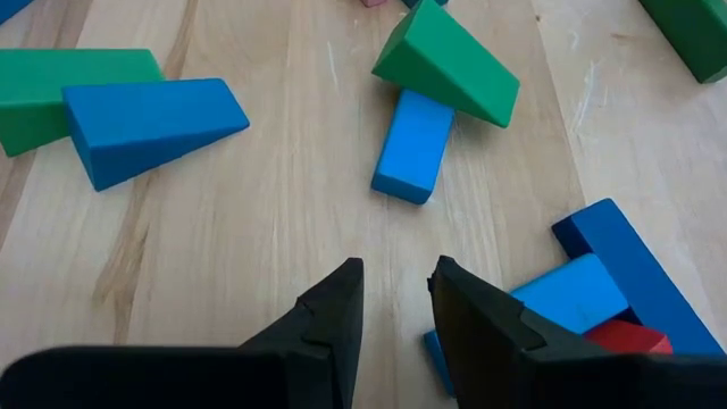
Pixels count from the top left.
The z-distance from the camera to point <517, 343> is 2.3 in.
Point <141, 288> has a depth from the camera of 5.2 in.
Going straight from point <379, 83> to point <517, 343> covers 5.8 in.
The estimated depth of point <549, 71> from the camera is 7.9 in.
